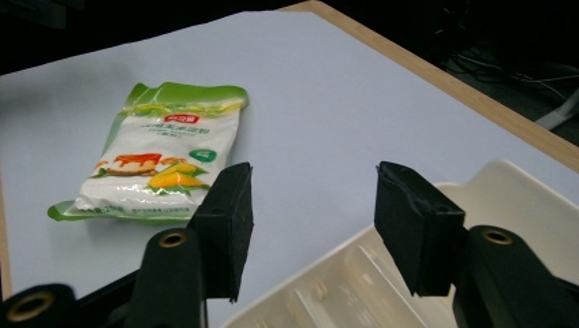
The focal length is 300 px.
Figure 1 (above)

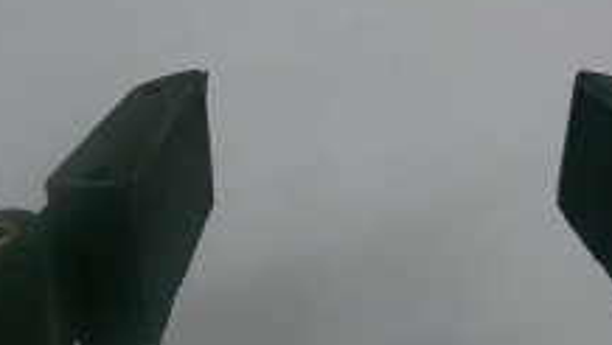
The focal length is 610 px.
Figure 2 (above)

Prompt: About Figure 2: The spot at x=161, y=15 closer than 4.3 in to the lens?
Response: No.

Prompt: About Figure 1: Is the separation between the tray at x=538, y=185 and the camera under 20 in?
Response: Yes.

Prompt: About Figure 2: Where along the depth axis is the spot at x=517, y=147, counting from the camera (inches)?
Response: 8

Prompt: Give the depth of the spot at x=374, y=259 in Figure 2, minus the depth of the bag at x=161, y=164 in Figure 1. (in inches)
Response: -3

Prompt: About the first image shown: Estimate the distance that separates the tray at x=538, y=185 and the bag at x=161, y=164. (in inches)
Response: 11

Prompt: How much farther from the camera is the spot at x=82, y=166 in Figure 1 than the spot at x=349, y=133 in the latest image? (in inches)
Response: 4

